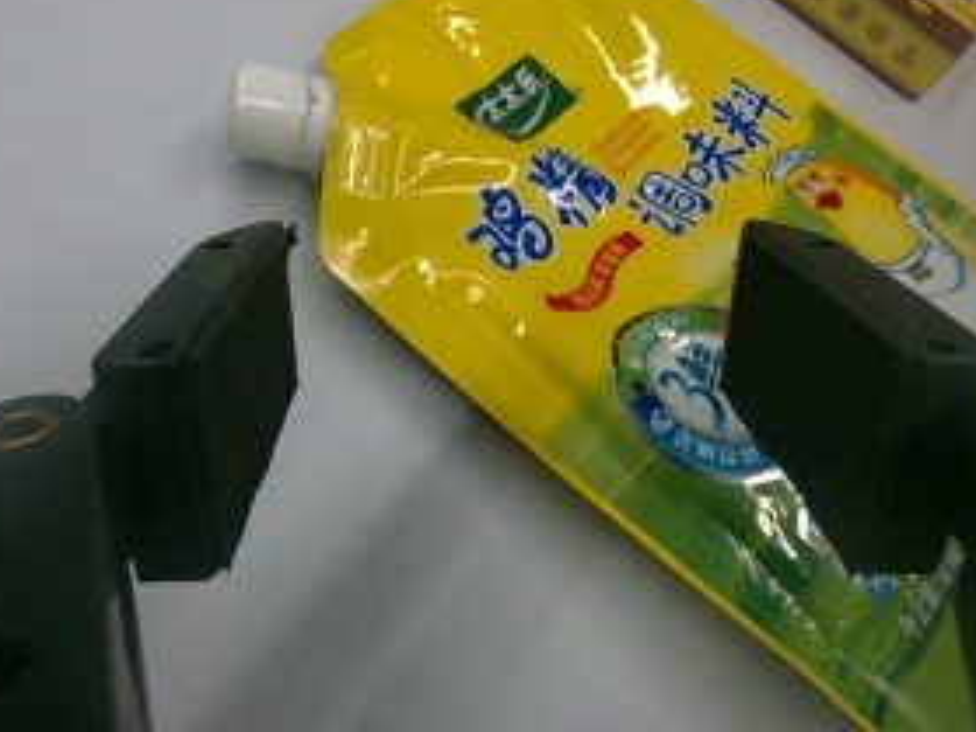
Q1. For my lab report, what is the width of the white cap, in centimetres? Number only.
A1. 2.1

